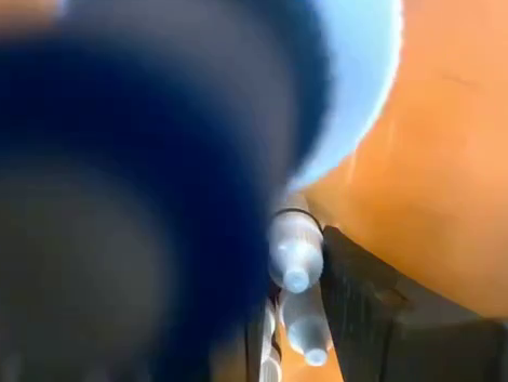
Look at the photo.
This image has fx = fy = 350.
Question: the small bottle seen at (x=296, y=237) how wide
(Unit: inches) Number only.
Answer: 0.5

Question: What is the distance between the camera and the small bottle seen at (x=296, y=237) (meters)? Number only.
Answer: 0.093

